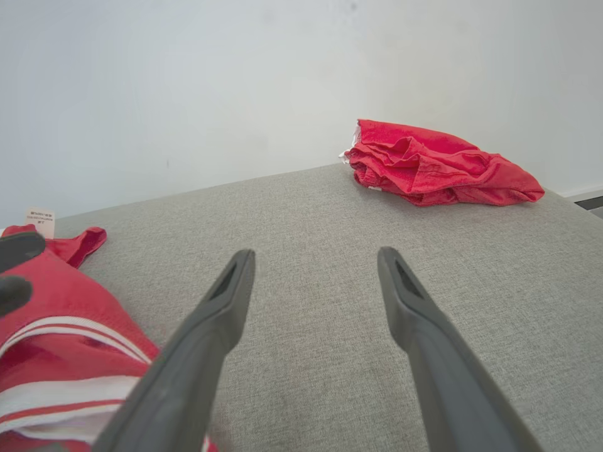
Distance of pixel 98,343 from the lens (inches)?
Pixel 98,343 sits about 6.7 inches away.
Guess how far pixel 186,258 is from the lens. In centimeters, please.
Approximately 28.1 centimeters.
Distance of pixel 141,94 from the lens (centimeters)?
The depth is 54.7 centimeters.
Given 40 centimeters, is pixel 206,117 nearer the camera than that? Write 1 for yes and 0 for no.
0
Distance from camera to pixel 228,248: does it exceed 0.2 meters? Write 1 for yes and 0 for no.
1
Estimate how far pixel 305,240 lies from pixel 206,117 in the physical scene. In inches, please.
Roughly 15.8 inches in a straight line.
